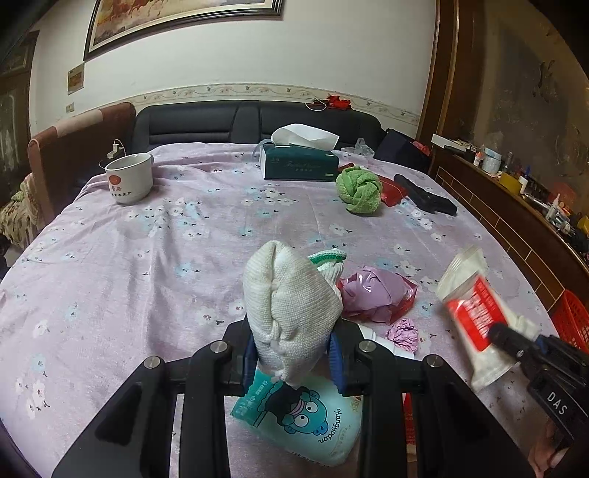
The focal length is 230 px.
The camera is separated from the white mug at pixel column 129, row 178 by 26.9 cm.
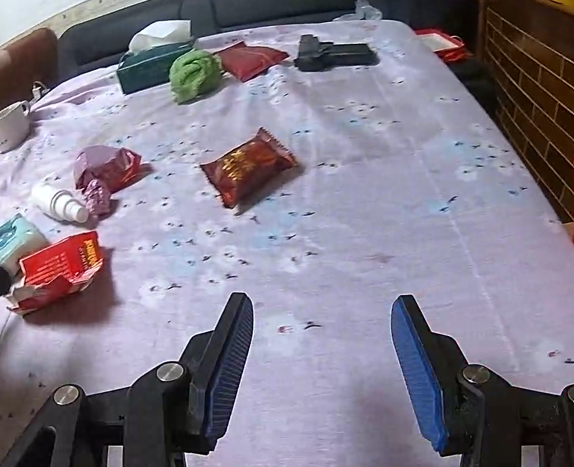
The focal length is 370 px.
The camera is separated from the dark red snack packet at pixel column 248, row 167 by 27.2 cm.
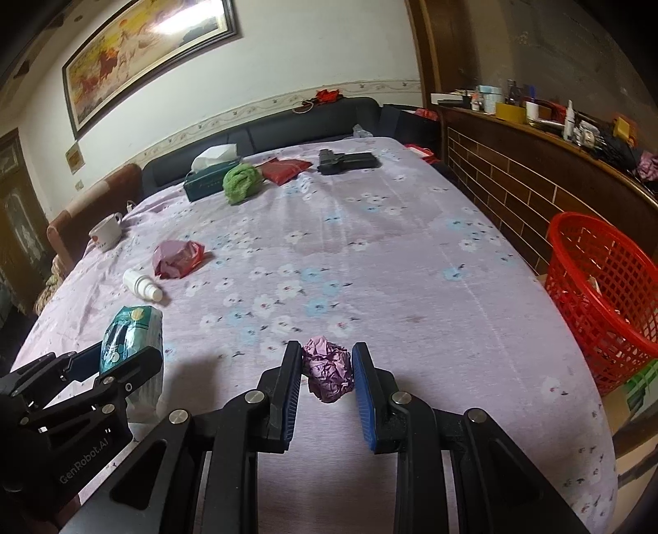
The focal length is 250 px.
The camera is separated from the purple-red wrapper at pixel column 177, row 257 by 26.4 cm.
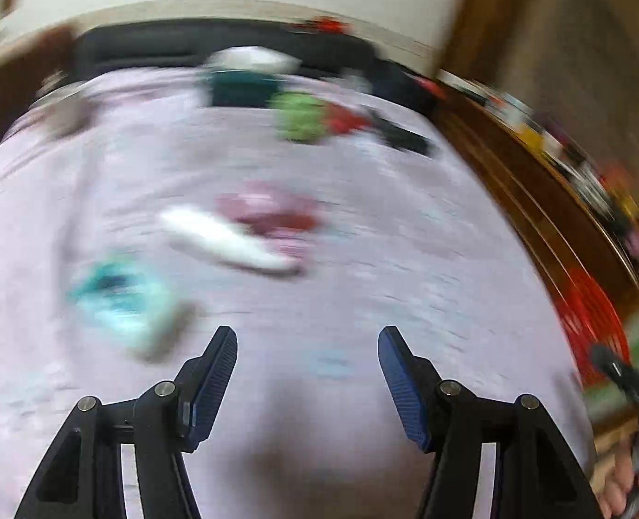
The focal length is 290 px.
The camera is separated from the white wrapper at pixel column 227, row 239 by 19.5 cm.
